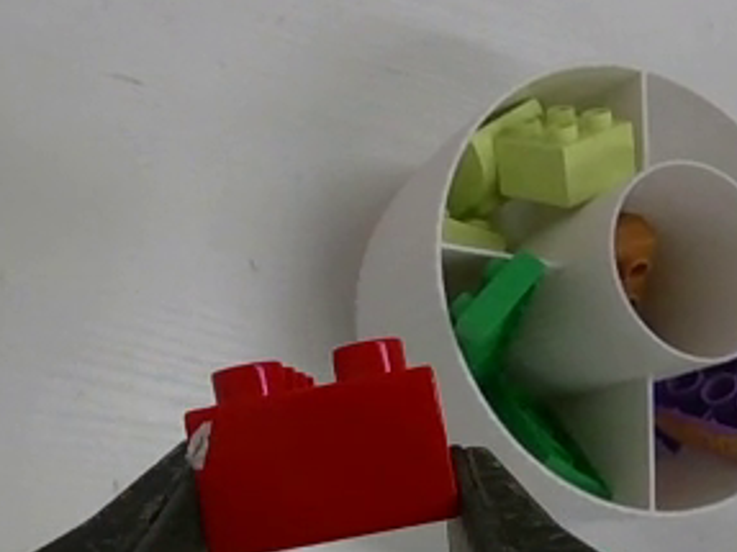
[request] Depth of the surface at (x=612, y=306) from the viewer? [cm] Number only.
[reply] 28.9
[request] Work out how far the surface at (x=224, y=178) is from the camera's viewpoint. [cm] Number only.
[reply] 37.8
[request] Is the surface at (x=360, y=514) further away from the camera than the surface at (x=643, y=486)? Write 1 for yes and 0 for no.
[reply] 0
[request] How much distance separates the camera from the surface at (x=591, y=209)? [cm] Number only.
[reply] 30.7
